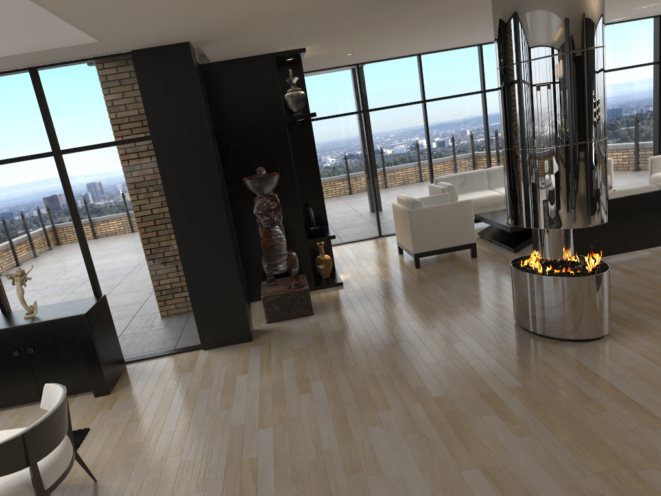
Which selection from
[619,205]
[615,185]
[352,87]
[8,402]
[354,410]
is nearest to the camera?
[354,410]

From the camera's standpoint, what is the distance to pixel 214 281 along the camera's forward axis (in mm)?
5408

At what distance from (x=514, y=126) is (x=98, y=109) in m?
3.49

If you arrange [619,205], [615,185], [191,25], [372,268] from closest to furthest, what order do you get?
[191,25]
[619,205]
[372,268]
[615,185]

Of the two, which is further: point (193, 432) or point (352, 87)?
point (352, 87)

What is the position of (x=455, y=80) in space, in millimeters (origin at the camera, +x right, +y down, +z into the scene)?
(1986, -2637, 9381)

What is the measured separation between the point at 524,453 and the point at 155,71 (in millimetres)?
4160

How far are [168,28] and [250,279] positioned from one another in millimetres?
3220

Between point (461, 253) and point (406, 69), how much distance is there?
3.33m

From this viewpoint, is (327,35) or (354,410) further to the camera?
(327,35)

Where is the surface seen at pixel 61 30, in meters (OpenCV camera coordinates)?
(-1.98, -1.60, 4.40)

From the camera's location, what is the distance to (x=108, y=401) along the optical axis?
15.3ft

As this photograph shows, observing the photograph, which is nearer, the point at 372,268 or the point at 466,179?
the point at 372,268

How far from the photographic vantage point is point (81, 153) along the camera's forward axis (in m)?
5.18

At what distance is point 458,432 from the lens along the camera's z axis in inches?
132

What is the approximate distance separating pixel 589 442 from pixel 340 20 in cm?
399

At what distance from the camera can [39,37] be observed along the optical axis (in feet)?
14.4

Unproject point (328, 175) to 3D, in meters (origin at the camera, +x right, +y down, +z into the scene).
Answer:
(-0.03, -1.17, 9.43)

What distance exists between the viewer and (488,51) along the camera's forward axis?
369 inches

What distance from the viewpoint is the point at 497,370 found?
408 cm

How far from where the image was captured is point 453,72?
936 centimetres

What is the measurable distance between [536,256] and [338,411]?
206cm

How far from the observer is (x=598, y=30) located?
3893 mm
